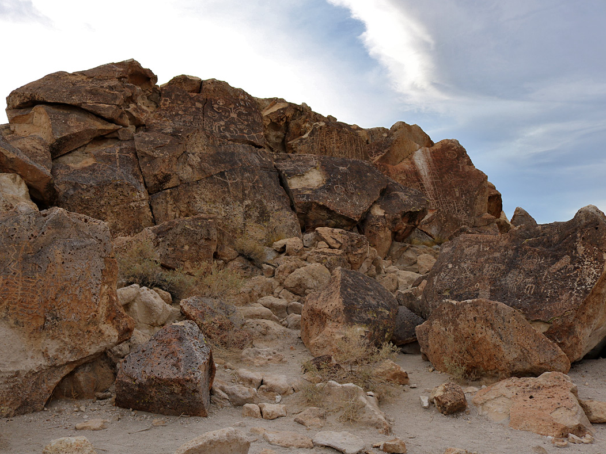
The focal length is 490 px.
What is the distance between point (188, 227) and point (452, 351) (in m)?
4.59

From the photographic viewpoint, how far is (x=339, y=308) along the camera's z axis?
5.28 m

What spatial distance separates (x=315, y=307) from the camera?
5543 millimetres

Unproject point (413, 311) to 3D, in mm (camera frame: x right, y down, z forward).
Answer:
(1410, 1082, 6275)

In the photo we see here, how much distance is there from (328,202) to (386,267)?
1.82 meters

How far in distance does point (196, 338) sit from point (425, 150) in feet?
38.3

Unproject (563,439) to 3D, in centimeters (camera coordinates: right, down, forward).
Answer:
(166, 136, 312)

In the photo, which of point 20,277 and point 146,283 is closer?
point 20,277

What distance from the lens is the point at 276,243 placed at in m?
8.81

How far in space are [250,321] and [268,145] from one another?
25.1 ft

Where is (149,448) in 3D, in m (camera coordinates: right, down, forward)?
(-0.90, 1.30, 2.87)

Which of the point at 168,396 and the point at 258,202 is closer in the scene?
the point at 168,396

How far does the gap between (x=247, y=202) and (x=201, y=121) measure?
2.38 metres

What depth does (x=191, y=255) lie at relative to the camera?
298 inches

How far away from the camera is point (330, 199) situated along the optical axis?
34.1 ft

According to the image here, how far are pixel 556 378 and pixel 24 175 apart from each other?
7420mm

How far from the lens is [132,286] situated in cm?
518

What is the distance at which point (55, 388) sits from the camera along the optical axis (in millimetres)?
3605

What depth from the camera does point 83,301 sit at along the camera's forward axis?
3.72 m

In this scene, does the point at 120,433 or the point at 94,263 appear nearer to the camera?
the point at 120,433

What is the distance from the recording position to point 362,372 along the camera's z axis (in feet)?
13.7

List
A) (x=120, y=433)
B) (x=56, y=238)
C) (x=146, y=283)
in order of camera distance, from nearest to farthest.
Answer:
(x=120, y=433)
(x=56, y=238)
(x=146, y=283)

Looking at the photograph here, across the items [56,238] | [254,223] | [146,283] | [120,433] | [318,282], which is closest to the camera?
[120,433]
